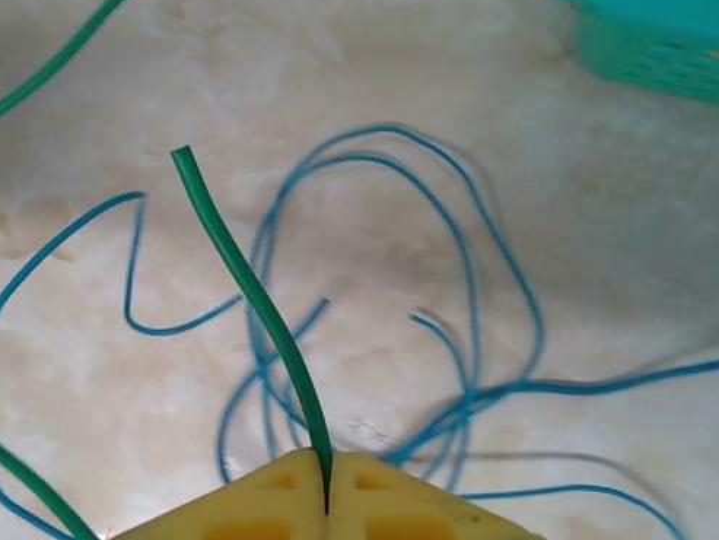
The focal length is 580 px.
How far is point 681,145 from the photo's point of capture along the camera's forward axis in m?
0.21

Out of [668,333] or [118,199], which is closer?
[668,333]

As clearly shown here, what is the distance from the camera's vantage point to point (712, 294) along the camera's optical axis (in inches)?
7.93

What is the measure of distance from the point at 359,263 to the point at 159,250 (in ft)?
0.26

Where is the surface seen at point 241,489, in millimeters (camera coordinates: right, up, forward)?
(-16, -30, 77)

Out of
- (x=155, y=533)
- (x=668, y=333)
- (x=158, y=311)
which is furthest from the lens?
(x=158, y=311)

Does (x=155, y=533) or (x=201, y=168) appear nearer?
(x=155, y=533)

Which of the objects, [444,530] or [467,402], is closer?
[444,530]

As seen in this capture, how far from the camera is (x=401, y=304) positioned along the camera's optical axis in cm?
21.2

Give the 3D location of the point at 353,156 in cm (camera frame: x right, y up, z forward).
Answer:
(-0.2, 4.3, 21.9)

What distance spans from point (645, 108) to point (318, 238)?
0.414 feet

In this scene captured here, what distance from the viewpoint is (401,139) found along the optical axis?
0.22 metres

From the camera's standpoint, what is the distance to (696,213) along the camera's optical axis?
0.670 ft

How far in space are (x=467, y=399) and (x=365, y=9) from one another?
6.03 inches

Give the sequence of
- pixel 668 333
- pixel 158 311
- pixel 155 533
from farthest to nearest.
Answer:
1. pixel 158 311
2. pixel 668 333
3. pixel 155 533

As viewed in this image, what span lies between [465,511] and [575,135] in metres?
0.17

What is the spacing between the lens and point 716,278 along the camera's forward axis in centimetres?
20.2

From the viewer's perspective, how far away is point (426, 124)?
21.7 centimetres

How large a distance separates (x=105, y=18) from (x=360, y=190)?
0.13 m

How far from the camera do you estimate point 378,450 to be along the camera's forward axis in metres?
0.21

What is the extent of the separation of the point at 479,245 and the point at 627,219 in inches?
2.05

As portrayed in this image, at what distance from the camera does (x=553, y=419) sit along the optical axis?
203 mm

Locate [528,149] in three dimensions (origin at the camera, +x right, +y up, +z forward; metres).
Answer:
(0.061, 0.044, 0.212)
